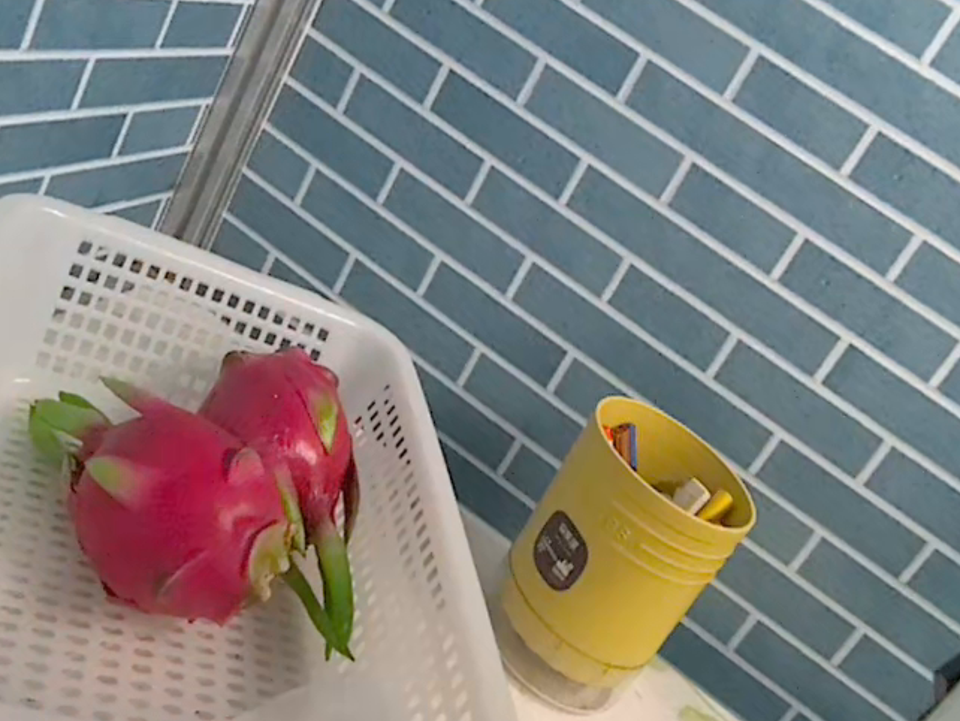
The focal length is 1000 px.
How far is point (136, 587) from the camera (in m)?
0.47
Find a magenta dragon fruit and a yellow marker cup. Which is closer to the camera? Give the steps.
Magenta dragon fruit: at (189, 522), depth ~ 46.3 cm
Yellow marker cup: at (607, 567), depth ~ 58.7 cm
Comparison: 46.3 < 58.7
Answer: magenta dragon fruit
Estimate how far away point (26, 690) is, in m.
0.45
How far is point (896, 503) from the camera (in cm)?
70.6
